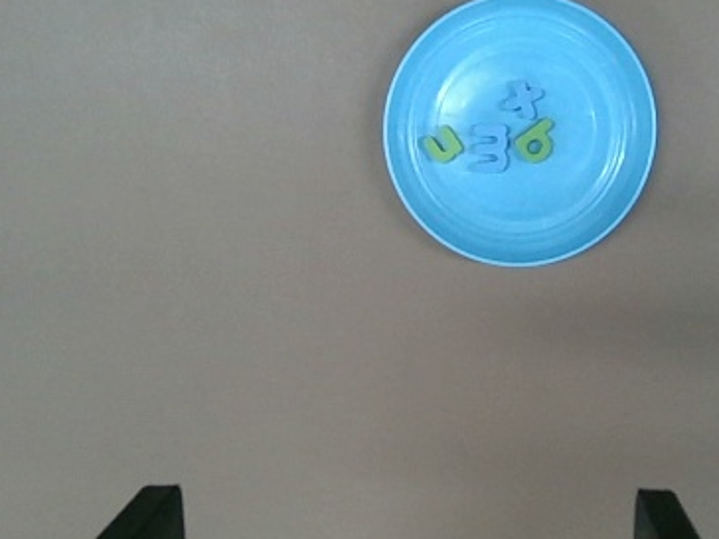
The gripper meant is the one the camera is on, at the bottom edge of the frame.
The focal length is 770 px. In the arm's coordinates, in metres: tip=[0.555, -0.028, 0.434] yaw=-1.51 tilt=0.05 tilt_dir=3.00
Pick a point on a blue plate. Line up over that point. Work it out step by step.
Blue plate: pixel (518, 111)
Where the gripper would land: (448, 250)
Gap right in the picture ≈ 0.054 m
Gap up in the picture ≈ 0.103 m
Picture right, in the arm's axes = (cos(yaw), sin(yaw)) = (cos(-1.51), sin(-1.51)) = (0.061, -0.998)
Picture up, in the arm's axes = (-sin(yaw), cos(yaw)) = (0.998, 0.061)
Move = gap right × picture right + gap up × picture up = 0.054 × (0.061, -0.998) + 0.103 × (0.998, 0.061) = (0.106, -0.048) m
Goal = tip + move = (0.555, -0.028) + (0.106, -0.048) = (0.661, -0.076) m
Length of the move = √(0.106² + (-0.048)²) = 0.116 m
Lined up before the move (within 0.02 m)? 0.116 ≥ 0.02, so no
